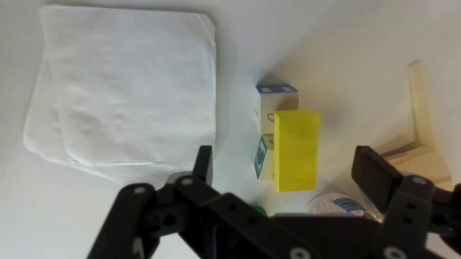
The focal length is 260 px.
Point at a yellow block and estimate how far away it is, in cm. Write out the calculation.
Pixel: (296, 122)
Edge pixels: (296, 191), (297, 110)
Size in the image = sqrt((297 - 296)^2 + (191 - 110)^2) = 81 px
Actual size: about 5.7 cm
Depth = focal length * actual size / size in the image = 260 * 5.7 / 81 = 18.3 cm
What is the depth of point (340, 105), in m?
0.223
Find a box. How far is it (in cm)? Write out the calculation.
Pixel: (264, 152)
Edge pixels: (263, 134), (263, 180)
Size in the image = 180 - 134 = 46 px
Actual size: about 3.6 cm
Depth = focal length * actual size / size in the image = 260 * 3.6 / 46 = 20.3 cm
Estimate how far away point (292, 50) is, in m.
0.206
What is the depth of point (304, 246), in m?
0.072
